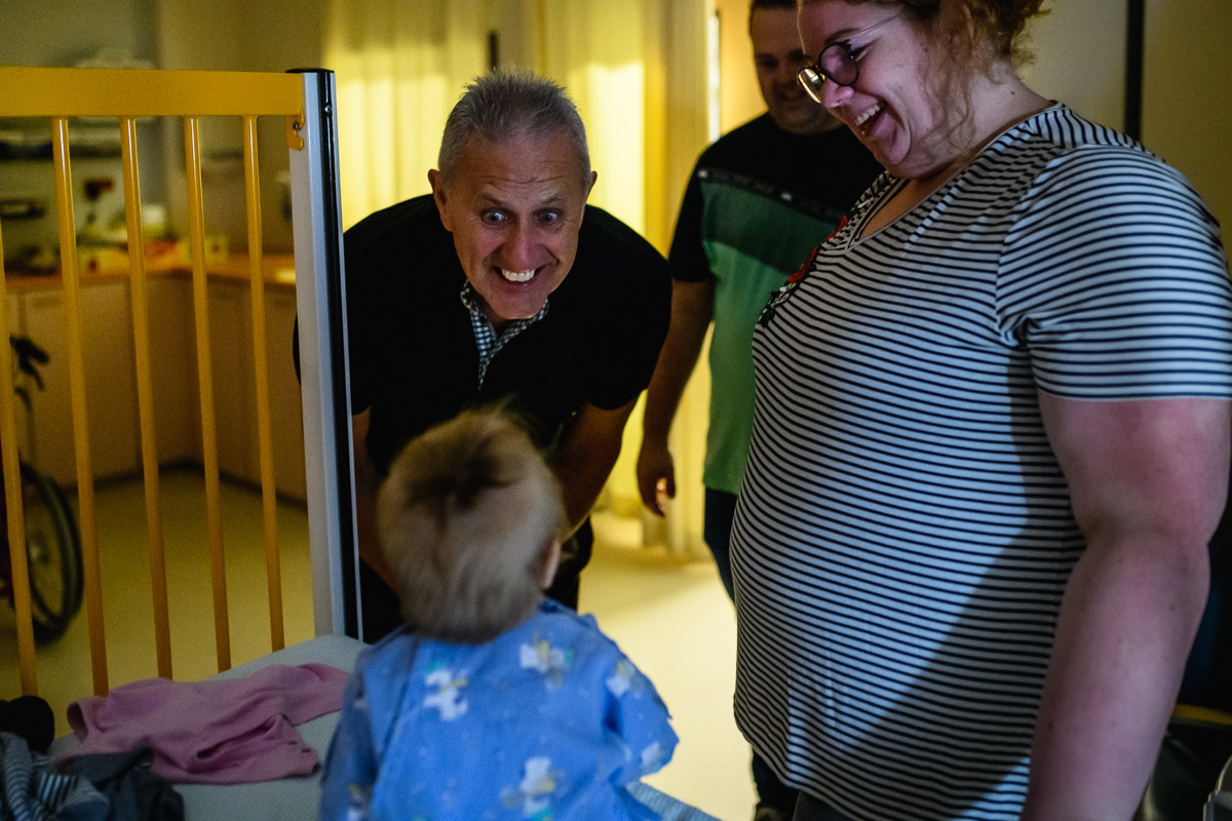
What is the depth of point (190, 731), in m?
1.312
